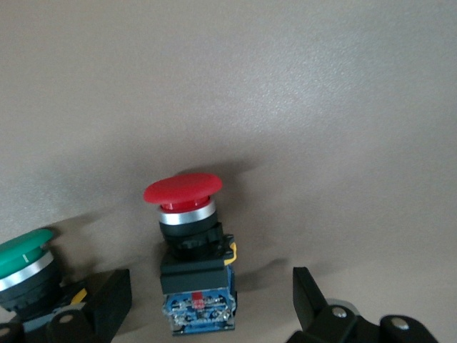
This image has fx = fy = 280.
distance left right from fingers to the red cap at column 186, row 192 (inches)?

Left: 0.5 in

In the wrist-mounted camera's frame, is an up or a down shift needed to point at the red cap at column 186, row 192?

Up

